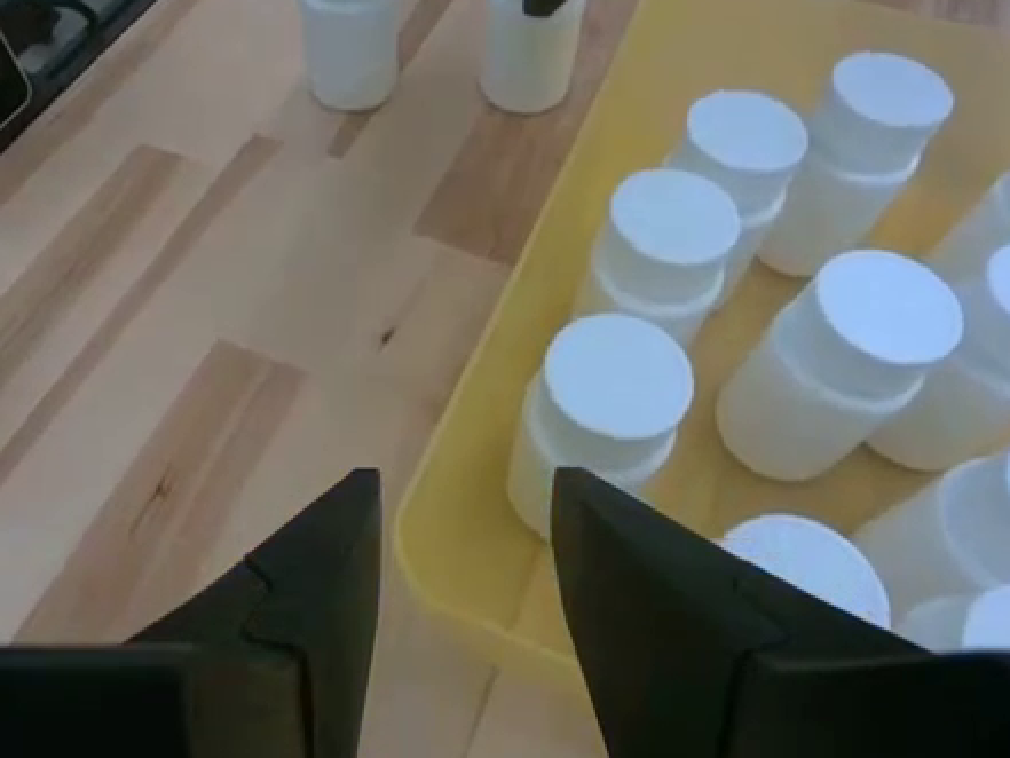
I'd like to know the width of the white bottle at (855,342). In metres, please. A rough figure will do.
Around 0.04 m across.
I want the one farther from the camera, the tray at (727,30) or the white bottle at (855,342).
That would be the tray.
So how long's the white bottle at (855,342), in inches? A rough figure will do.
I'd guess 3 in.
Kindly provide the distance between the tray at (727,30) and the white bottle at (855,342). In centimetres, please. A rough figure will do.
About 15 cm.
